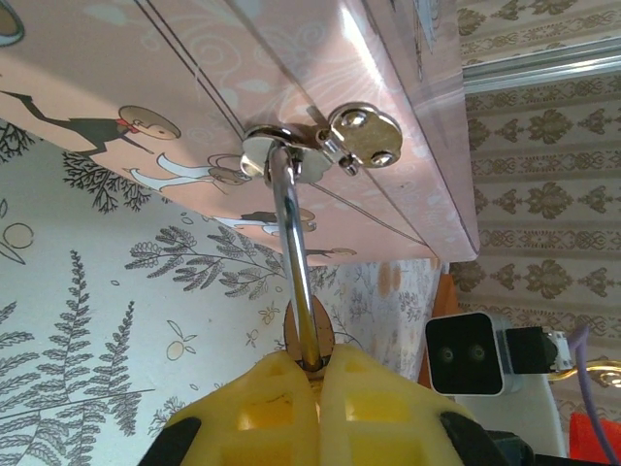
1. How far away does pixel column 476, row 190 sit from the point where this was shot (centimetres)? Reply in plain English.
From the viewpoint of this photo, pixel column 476, row 190 is 73.8 cm away.
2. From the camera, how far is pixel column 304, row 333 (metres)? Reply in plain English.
Looking through the camera, pixel column 304, row 333 is about 0.084 m away.
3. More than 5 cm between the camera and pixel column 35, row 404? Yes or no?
yes
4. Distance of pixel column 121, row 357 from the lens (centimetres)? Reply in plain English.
The distance between the lens and pixel column 121, row 357 is 13.5 cm.
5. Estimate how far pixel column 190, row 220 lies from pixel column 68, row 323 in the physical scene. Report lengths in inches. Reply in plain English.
Going straight from pixel column 68, row 323 to pixel column 190, row 220 covers 2.4 in.
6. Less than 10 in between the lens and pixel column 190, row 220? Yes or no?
yes
